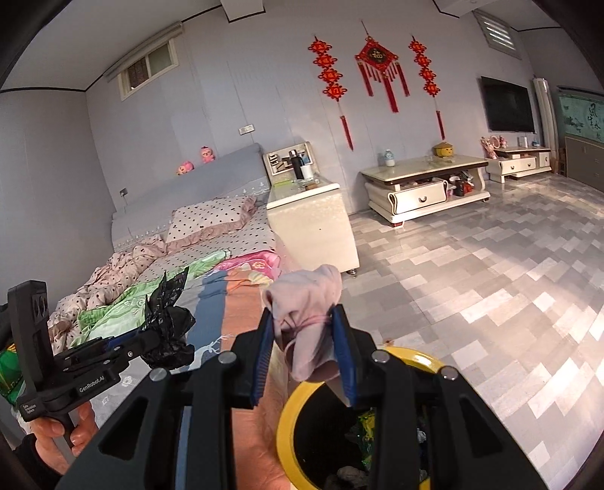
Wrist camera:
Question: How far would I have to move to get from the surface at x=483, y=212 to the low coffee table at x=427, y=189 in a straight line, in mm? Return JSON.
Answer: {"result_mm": 658}

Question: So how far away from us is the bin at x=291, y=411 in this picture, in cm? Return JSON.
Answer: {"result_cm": 29.4}

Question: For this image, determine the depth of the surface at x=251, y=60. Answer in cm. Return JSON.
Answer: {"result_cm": 174.9}

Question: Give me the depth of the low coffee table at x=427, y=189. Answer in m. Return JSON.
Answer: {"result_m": 1.793}

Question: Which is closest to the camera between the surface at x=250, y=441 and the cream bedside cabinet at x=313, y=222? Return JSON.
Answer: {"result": "surface at x=250, y=441"}

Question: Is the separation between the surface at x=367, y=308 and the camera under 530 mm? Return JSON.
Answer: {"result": false}

